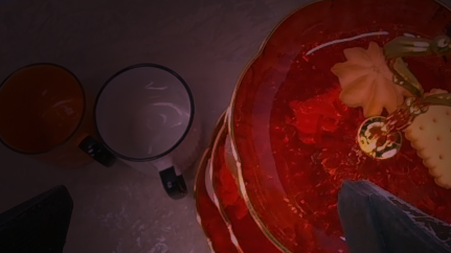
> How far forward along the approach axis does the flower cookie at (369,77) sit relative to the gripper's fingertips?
0.094 m
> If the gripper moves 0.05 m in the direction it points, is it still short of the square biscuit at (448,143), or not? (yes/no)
yes
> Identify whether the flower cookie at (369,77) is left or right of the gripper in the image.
right
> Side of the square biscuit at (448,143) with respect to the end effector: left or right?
right
